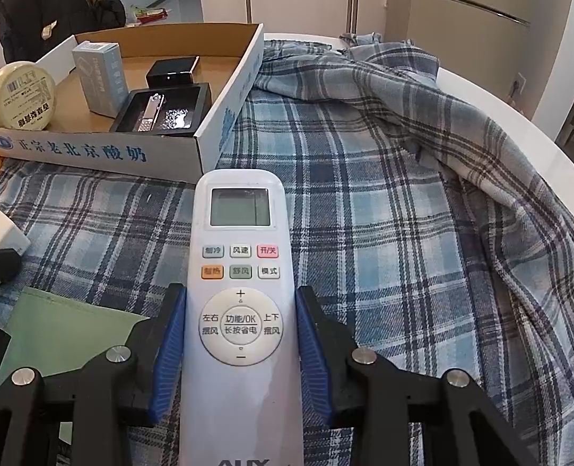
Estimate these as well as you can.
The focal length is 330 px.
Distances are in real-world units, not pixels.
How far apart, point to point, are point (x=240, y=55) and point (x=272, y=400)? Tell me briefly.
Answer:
Roughly 0.306m.
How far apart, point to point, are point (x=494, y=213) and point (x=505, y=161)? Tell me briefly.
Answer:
Roughly 0.032m.
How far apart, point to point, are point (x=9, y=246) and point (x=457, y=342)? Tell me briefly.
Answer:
Roughly 0.248m.
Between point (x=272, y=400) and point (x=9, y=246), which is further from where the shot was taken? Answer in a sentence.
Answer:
Point (x=9, y=246) lies farther out.
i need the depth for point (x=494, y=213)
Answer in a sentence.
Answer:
Point (x=494, y=213) sits about 0.169m away.
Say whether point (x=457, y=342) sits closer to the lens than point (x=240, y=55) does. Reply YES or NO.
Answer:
YES
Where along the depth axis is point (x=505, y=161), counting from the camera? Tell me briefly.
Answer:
0.162m.
